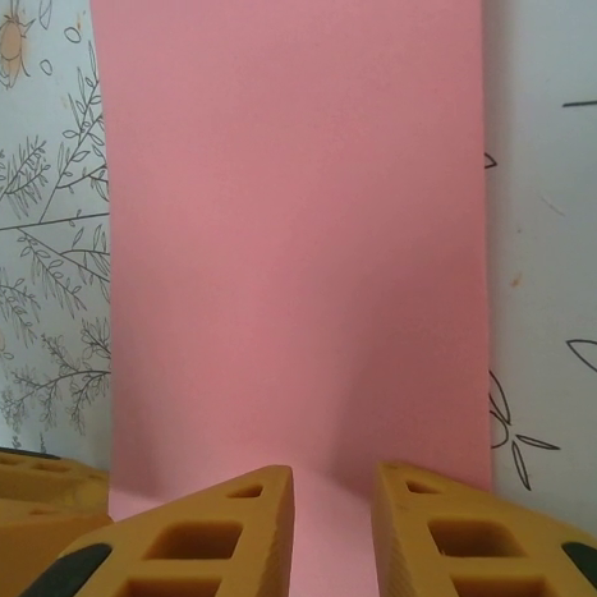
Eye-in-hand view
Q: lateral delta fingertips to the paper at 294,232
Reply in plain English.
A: Centering the tool tip on the paper at 294,232 calls for a sideways translation of 0.008 m to the left.
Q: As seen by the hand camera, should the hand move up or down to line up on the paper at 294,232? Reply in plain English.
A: In the wrist camera frame, the gripper points at the paper at 294,232 by going up.
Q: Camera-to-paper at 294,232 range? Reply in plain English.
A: The depth of the paper at 294,232 is 0.096 m.
